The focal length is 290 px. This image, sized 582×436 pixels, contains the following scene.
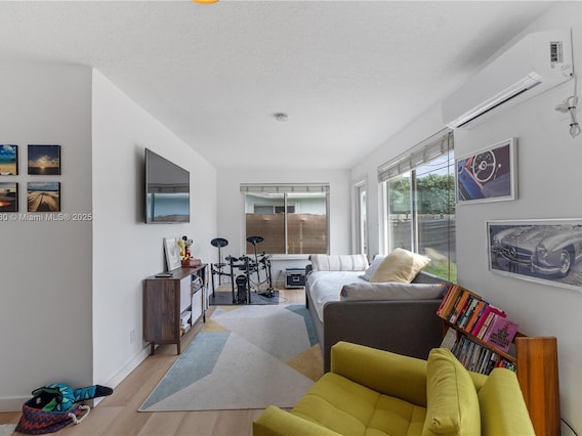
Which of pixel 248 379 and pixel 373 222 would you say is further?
pixel 373 222

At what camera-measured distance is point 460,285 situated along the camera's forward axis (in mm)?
2446

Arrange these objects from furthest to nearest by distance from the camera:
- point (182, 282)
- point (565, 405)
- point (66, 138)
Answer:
point (182, 282)
point (66, 138)
point (565, 405)

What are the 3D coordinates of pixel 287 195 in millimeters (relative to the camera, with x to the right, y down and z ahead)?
(-83, -485, 6508)

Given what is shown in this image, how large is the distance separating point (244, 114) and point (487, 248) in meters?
2.47

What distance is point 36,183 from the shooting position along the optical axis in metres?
2.12

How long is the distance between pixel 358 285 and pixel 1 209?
267 cm

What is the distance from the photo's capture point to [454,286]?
7.03 feet

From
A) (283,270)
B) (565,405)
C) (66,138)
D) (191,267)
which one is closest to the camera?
(565,405)

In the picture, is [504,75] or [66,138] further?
[66,138]

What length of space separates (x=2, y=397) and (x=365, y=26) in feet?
11.3

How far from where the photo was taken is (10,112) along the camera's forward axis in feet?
6.94

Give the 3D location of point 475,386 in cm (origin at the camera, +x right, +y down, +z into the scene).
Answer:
(81, 74, 130)

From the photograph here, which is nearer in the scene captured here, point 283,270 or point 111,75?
point 111,75

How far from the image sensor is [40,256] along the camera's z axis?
82.7 inches

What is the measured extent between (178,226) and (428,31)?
340 centimetres

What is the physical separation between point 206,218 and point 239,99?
3.10m

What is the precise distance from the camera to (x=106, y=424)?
1918mm

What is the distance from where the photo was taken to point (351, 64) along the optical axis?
211cm

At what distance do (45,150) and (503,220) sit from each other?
3.20 metres

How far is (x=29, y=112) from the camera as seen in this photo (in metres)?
2.12

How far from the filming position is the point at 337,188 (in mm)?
6391

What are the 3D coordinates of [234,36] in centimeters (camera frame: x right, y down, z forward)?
(-34, -109, 177)
